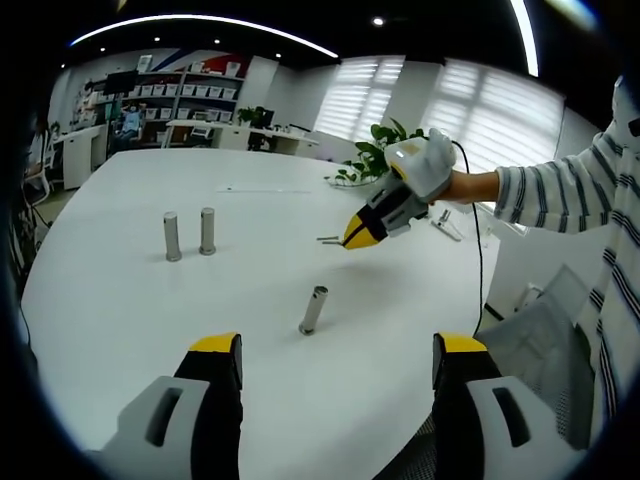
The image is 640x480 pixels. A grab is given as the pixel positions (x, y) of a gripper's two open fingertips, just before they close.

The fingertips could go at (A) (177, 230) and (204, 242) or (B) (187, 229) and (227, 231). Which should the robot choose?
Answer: B

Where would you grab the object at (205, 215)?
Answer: [[193, 230], [220, 230]]

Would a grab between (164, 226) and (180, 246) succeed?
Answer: Yes

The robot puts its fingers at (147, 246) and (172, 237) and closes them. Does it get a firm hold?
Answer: No

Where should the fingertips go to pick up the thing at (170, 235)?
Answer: [[157, 237], [185, 234]]

